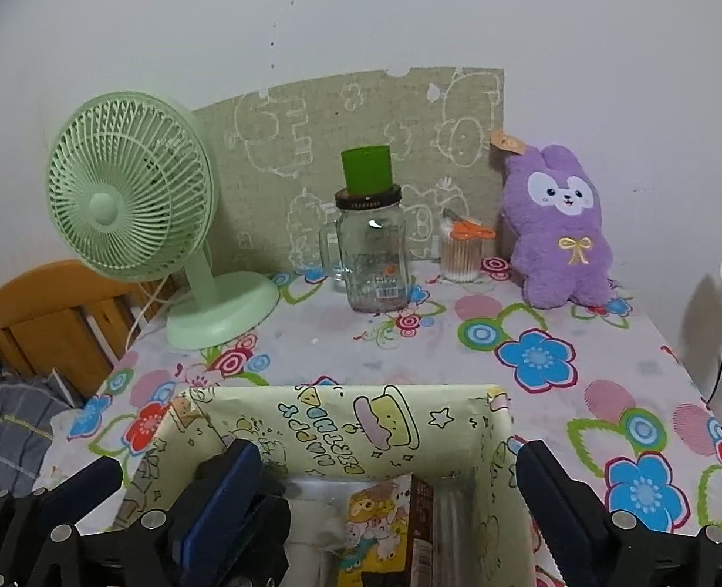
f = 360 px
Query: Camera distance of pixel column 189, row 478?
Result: About 18.7 centimetres from the camera.
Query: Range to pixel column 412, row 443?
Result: Estimated at 19.5 centimetres.
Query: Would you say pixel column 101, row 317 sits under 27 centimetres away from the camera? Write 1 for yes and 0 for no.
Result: 0
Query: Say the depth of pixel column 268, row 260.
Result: Maybe 57.6 centimetres.
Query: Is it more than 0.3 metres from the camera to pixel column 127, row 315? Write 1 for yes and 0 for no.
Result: 1
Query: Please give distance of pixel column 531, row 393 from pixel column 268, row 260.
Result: It's about 44.1 centimetres.
